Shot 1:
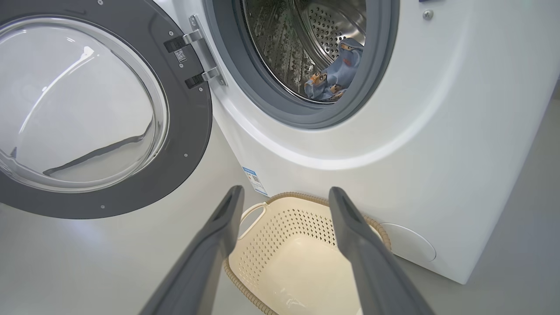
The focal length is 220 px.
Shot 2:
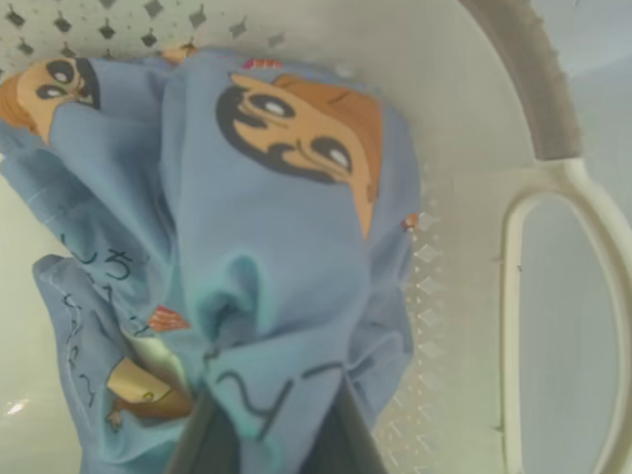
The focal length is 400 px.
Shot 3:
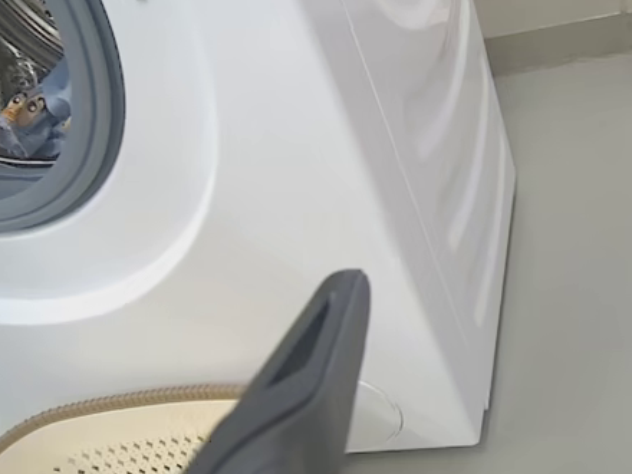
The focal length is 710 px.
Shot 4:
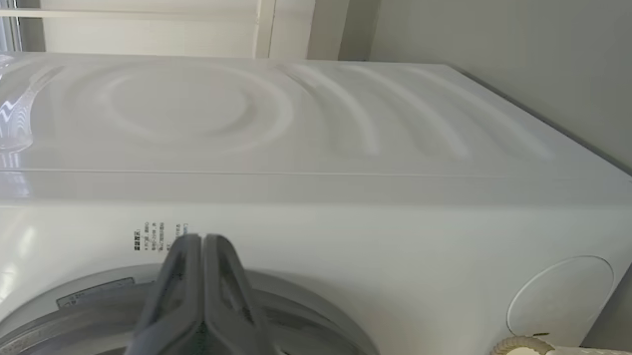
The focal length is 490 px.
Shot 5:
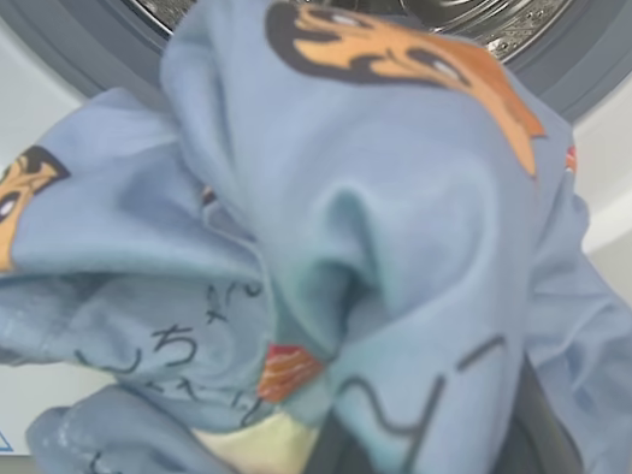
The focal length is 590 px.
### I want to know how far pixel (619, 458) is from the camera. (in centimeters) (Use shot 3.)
52.6

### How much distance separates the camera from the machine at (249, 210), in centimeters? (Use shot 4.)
37.1

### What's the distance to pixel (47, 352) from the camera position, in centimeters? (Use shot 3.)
63.2

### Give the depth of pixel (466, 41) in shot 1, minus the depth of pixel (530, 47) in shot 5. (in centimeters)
-14.0

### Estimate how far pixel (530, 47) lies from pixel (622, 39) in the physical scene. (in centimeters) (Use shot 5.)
6.6

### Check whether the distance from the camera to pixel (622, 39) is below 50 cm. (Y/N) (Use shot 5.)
Y

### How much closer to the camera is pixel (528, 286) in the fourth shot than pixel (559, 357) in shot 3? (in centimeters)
14.1

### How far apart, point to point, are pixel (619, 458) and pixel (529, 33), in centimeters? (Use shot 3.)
71.4

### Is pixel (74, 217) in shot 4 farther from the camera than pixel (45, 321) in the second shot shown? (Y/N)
Y

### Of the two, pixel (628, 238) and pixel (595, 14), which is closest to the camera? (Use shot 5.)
pixel (595, 14)

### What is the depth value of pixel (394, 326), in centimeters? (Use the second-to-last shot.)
47.4

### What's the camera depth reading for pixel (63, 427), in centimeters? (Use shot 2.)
17.5

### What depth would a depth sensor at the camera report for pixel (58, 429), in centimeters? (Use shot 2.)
17.4

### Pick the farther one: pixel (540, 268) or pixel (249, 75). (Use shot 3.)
pixel (540, 268)

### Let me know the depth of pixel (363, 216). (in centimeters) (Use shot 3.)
44.8

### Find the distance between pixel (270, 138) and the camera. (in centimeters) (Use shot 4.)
44.6

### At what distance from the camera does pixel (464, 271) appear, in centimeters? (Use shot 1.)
31.2

